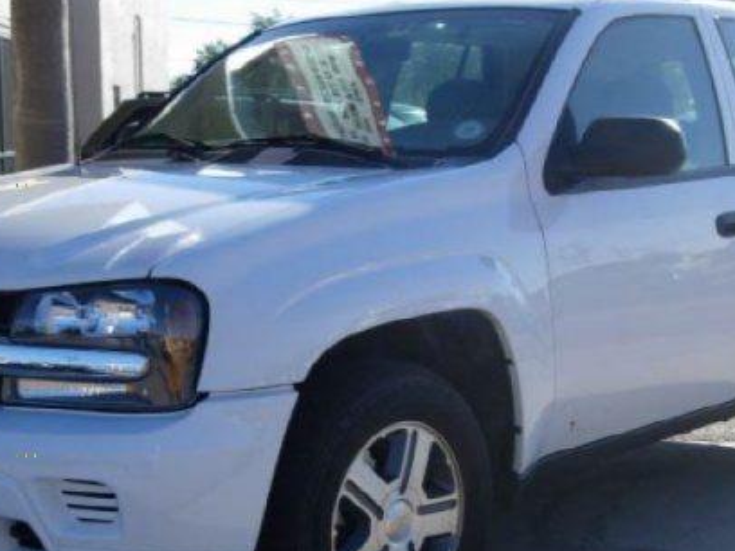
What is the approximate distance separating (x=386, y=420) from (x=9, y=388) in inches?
37.3

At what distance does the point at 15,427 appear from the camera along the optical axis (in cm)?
345

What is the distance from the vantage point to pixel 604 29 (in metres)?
4.90

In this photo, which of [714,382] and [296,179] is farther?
[714,382]

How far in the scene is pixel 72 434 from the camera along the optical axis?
3.40 m

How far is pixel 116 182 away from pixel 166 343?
1036 mm

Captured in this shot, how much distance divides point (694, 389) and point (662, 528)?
29.5 inches

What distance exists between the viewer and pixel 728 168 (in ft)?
17.1

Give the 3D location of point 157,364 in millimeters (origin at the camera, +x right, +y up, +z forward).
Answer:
(-476, -203, 3450)

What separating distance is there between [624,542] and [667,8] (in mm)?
1869

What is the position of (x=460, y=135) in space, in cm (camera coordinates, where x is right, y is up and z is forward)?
(27, 41, 452)

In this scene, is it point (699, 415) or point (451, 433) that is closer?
point (451, 433)

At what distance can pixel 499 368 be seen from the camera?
4330 millimetres

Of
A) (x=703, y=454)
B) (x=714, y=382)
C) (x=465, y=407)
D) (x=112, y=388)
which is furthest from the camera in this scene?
(x=703, y=454)

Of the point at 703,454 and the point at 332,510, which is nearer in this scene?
the point at 332,510

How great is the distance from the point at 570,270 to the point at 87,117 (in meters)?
22.3

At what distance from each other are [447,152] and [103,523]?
5.29 feet

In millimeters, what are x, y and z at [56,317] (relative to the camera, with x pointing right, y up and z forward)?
(-717, -98, 3512)

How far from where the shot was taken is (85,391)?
138 inches

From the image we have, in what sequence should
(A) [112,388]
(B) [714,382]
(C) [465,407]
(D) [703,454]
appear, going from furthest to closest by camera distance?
(D) [703,454], (B) [714,382], (C) [465,407], (A) [112,388]

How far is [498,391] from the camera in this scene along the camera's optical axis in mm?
4396

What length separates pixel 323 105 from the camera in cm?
475

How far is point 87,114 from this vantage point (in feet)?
85.1
